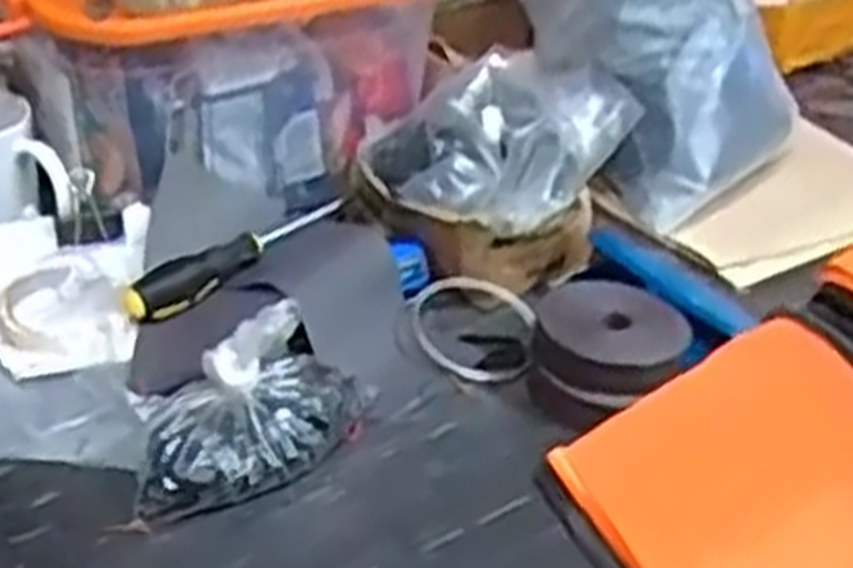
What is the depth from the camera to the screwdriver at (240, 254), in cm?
90.6
